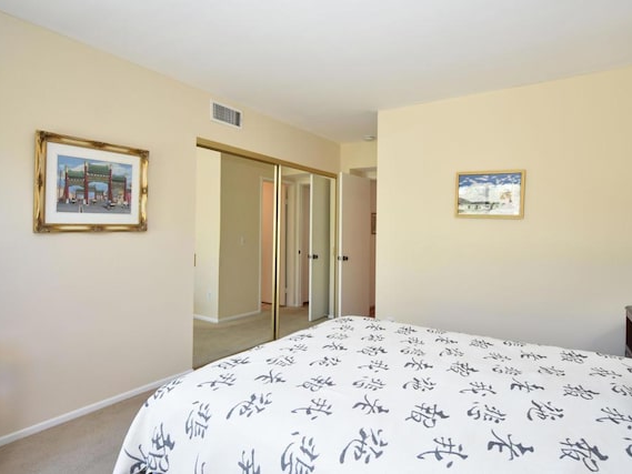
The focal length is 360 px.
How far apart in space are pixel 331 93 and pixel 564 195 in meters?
2.13

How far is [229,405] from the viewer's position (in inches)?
50.3

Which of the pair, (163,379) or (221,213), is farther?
(221,213)

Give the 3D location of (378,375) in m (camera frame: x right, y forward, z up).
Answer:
(0.27, 1.54, -0.59)

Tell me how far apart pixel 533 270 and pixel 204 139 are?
10.0 feet

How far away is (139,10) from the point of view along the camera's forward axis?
210 cm

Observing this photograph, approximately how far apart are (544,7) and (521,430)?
2.13m

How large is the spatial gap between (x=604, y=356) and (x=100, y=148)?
329 centimetres

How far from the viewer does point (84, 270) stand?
8.31ft

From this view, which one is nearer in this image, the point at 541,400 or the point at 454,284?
the point at 541,400

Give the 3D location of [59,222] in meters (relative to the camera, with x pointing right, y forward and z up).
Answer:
(-1.66, 2.39, 0.09)

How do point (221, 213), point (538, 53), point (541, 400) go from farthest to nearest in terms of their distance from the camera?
point (221, 213) > point (538, 53) > point (541, 400)

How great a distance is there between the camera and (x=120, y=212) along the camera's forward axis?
8.84 feet

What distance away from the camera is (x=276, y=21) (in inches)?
85.6

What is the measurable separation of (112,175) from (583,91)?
11.8ft

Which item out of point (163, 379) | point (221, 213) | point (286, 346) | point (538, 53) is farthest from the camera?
point (221, 213)

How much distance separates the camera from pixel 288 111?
3.79m

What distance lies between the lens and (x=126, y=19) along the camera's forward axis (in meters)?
2.20

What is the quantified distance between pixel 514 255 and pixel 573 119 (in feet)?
3.83

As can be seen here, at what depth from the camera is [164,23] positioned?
2.23 meters

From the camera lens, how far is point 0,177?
2.16 meters

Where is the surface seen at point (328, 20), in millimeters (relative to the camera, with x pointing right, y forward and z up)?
(73, 2143, 1280)

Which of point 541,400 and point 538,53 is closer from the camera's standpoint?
point 541,400
